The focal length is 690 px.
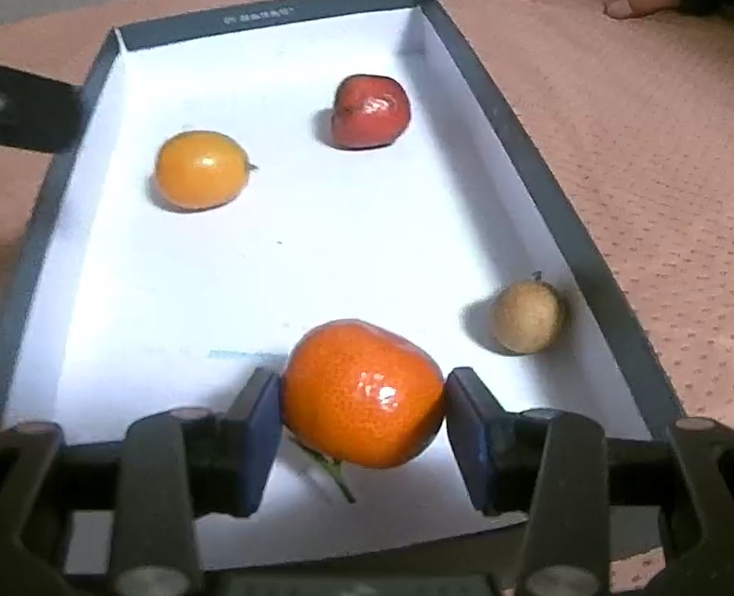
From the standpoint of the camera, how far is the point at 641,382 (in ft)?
0.552

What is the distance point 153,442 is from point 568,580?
55 mm

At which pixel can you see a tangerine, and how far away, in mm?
(364, 393), 135 mm

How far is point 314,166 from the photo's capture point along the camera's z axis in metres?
0.299

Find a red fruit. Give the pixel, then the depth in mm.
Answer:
(370, 112), 287 mm

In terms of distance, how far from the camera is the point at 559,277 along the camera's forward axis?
21.6 cm

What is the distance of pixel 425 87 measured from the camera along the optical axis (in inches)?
13.39

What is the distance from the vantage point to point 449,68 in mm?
316

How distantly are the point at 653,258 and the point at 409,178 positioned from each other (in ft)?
0.346

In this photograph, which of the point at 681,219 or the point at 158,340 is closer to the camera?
the point at 158,340

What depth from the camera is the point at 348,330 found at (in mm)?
144

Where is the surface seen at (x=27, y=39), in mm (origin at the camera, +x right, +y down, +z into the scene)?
(-257, -189, 458)

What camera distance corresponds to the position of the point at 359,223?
27.0 cm

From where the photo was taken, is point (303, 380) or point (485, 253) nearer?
point (303, 380)

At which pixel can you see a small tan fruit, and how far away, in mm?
(529, 319), 204 mm

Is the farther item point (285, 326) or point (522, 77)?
point (522, 77)

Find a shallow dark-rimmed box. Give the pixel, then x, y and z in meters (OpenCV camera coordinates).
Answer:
(547, 190), at (0.060, -0.035, 0.223)

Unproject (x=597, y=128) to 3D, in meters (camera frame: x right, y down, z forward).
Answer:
(0.110, -0.079, 0.313)

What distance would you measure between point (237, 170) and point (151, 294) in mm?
60

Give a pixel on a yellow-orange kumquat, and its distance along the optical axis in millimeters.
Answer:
[201,171], 263 millimeters

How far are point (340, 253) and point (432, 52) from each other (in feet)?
0.468

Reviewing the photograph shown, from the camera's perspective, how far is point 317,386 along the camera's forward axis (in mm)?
138
